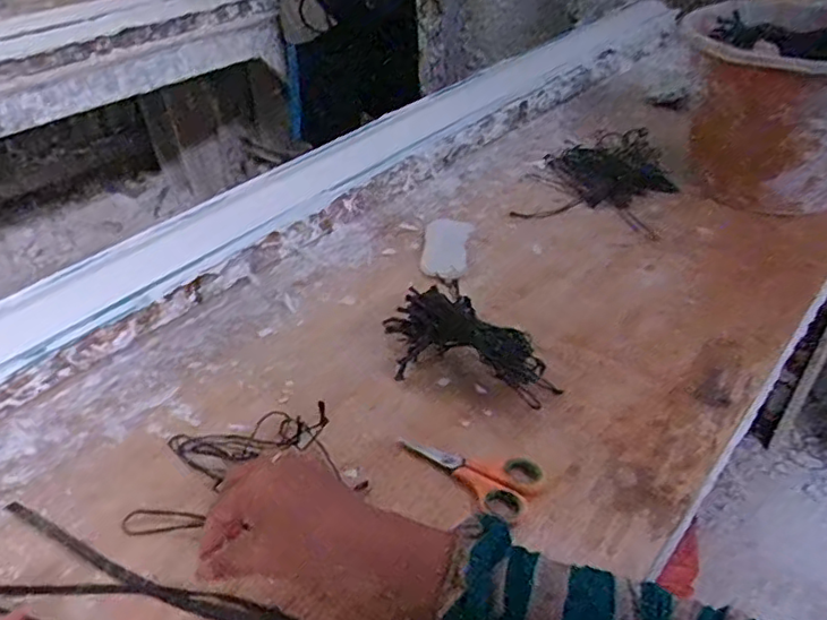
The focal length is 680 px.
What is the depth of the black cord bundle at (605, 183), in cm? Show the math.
Edge pixels: (539, 166), (680, 189)
Physical size ≈ 19.1 cm
Size in pixels = √((680 − 539)² + (189 − 166)²) = 143 px
Distance = focal length × physical size / size in pixels = 680 × 19.1 / 143 = 90.8 cm
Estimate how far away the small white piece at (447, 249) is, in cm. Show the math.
Edge pixels: (451, 219), (441, 279)
Physical size ≈ 7.0 cm
Size in pixels = √((451 − 441)² + (279 − 219)²) = 61 px
Distance = focal length × physical size / size in pixels = 680 × 7.0 / 61 = 78.0 cm
